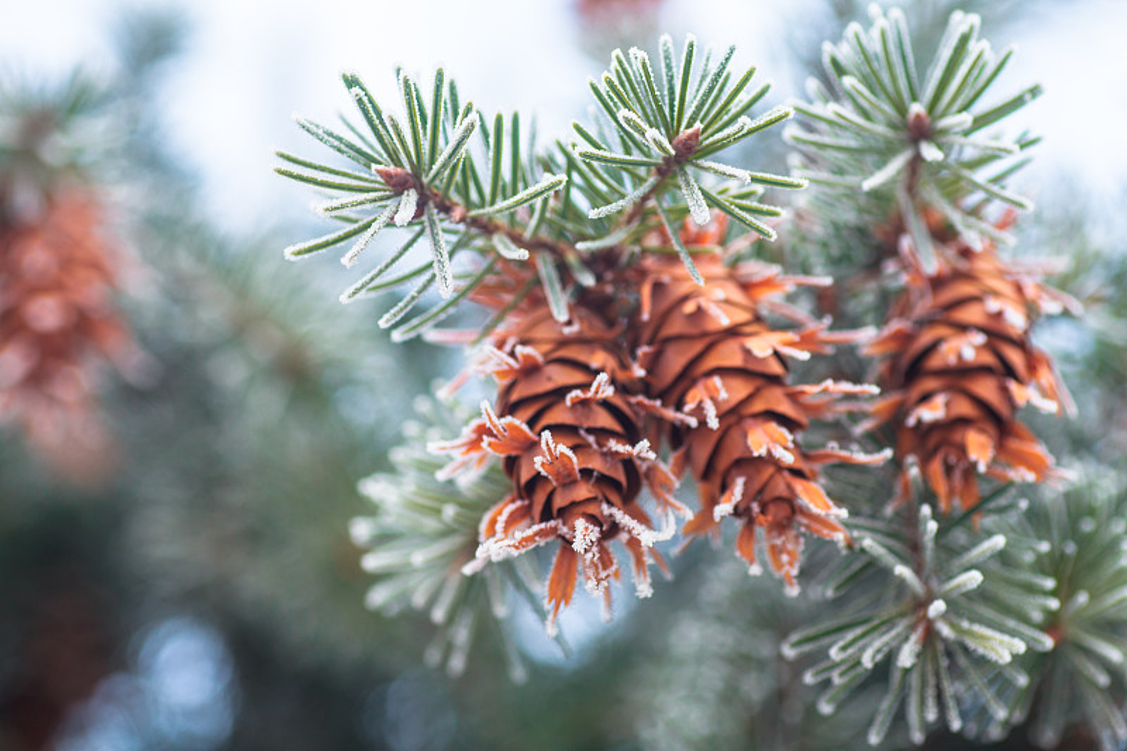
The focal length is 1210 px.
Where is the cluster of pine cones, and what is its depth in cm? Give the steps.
Position in the image: (738, 407)
Edges: (443, 450), (1047, 357)
Apparent size = sqrt((1047 - 443)**2 + (450 - 357)**2) = 611 px
Real size ~ 10.3 cm
Depth = focal length * real size / apparent size = 1210 * 10.3 / 611 = 20.4 cm
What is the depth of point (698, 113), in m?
0.19
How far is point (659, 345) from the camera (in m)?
0.21
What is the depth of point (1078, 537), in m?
0.24
